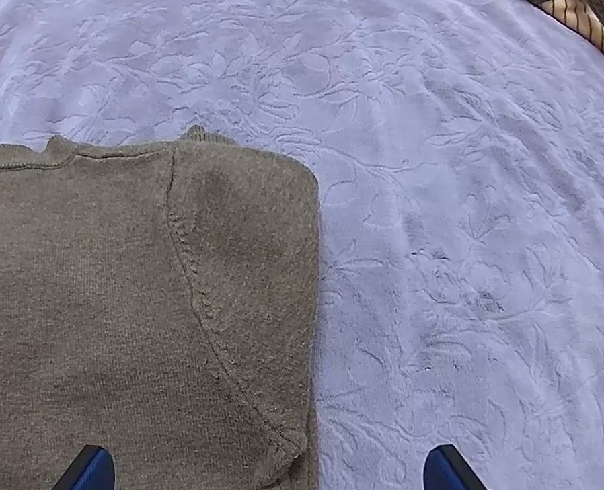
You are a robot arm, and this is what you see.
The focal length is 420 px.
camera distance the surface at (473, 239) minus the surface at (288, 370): 5 cm
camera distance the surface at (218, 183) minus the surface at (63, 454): 8 cm
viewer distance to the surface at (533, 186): 28 cm
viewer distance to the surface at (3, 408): 17 cm
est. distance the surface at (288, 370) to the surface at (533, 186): 23 cm
